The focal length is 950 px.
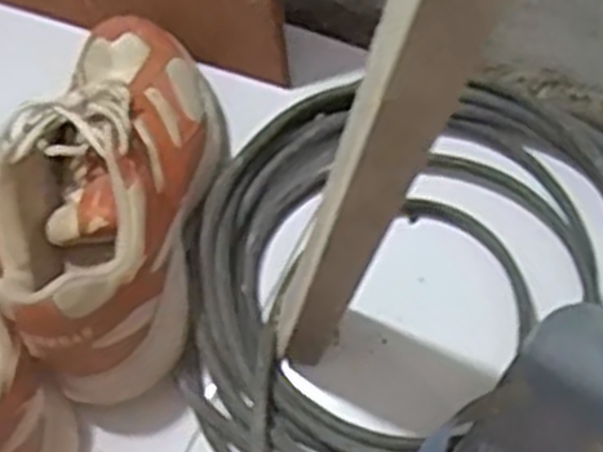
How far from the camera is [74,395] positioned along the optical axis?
634 mm

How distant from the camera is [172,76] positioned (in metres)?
0.689

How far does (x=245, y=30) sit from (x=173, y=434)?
292 mm

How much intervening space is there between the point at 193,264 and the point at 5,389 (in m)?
0.153

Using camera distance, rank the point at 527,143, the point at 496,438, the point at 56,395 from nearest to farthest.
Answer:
1. the point at 496,438
2. the point at 56,395
3. the point at 527,143

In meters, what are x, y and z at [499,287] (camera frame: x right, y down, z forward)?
(0.142, 0.044, 0.671)

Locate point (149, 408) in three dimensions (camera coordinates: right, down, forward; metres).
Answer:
(-0.099, 0.122, 0.650)

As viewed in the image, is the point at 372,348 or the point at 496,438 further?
the point at 372,348

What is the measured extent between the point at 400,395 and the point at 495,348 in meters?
0.086

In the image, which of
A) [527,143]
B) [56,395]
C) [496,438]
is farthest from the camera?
[527,143]

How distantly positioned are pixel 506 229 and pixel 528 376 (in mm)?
118

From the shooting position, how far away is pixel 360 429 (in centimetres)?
61.3

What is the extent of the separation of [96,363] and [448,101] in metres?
0.349

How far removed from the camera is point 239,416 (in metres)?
0.615

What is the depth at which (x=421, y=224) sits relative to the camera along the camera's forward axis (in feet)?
2.221

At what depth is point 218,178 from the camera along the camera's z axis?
2.286 feet

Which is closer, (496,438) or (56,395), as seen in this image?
(496,438)

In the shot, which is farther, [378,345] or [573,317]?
[378,345]

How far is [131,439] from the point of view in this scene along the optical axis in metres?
0.652

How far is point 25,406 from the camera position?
58.8 cm

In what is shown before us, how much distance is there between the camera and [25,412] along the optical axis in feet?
1.927

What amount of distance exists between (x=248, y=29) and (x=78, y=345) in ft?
0.873

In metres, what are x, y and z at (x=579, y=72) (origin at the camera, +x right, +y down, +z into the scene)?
(0.211, -0.118, 0.709)
